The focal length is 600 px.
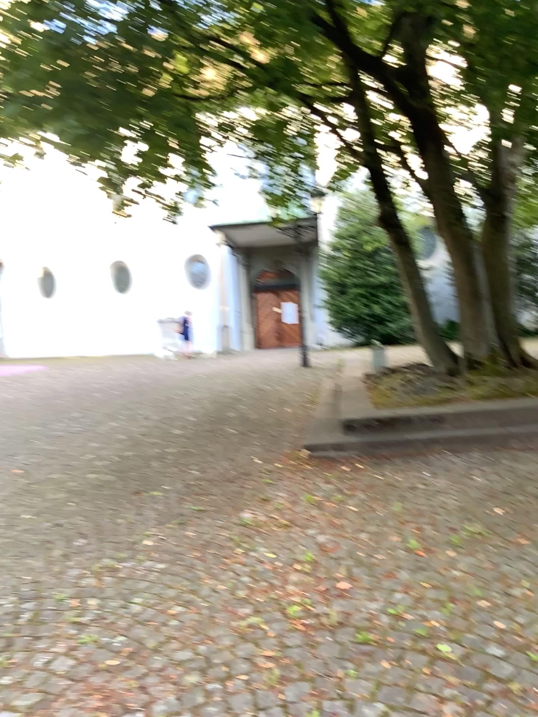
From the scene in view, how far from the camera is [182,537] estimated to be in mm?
3531

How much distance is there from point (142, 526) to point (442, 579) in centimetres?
189

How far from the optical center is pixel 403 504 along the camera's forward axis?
3.80m

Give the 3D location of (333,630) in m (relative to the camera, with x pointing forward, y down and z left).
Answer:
(2.39, 1.12, -0.26)

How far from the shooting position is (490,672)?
6.61 ft

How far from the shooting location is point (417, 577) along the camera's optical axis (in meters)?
2.78

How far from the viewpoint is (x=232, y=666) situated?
2180 mm

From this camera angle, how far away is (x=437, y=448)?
4.96 m

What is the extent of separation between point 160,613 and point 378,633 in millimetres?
969

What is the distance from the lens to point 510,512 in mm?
3492

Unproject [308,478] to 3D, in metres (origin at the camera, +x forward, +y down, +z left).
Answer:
(4.58, 0.99, -0.31)

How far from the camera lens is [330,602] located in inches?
103

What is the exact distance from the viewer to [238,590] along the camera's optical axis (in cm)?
281

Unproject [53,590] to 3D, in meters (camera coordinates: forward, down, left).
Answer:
(2.96, 1.19, 1.07)
